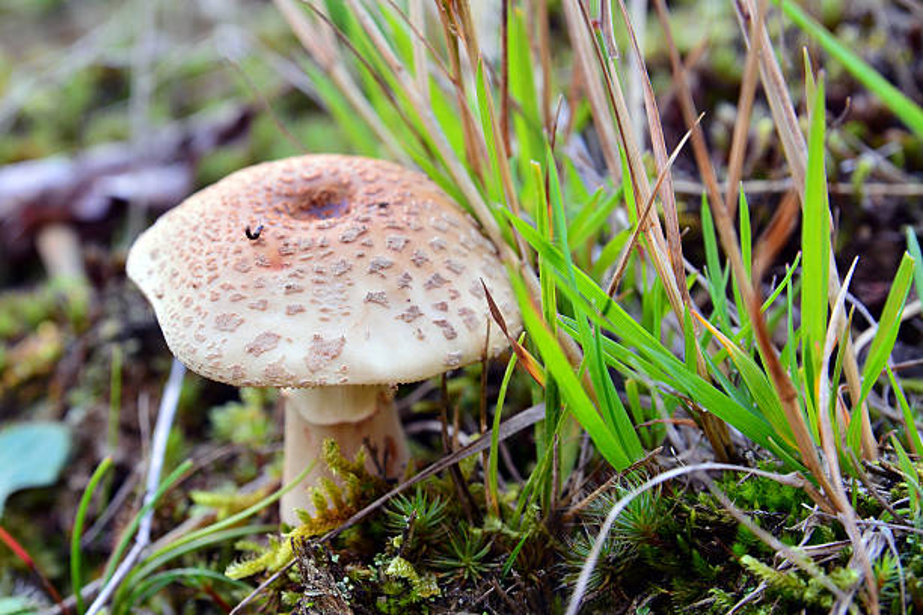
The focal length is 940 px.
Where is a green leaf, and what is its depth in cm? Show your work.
Location: (816, 241)
Edges: (810, 374), (822, 79)
Apparent size = √((822 - 810)² + (374 - 79)²) = 295 px
Actual size ≈ 5.9 cm
Distance from the camera = focal length × actual size / apparent size = 940 × 5.9 / 295 = 18.8 cm
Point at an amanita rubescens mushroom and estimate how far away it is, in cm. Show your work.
Location: (323, 294)
Edges: (130, 261), (513, 327)
Apparent size = √((513 - 130)² + (327 - 261)²) = 389 px
Actual size ≈ 9.5 cm
Distance from the camera = focal length × actual size / apparent size = 940 × 9.5 / 389 = 23.0 cm
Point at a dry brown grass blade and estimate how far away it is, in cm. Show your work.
Location: (644, 216)
Edges: (607, 293), (702, 113)
Apparent size = √((702 - 607)² + (293 - 113)²) = 204 px
Actual size ≈ 4.5 cm
Distance from the camera = focal length × actual size / apparent size = 940 × 4.5 / 204 = 20.7 cm
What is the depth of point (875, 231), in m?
0.30
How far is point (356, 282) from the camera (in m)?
0.22
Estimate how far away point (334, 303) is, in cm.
21.9
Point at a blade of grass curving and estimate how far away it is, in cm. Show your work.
Location: (584, 327)
Edges: (545, 152), (632, 460)
Apparent size = √((632 - 545)² + (460 - 152)²) = 320 px
Actual size ≈ 6.9 cm
Distance from the camera = focal length × actual size / apparent size = 940 × 6.9 / 320 = 20.3 cm
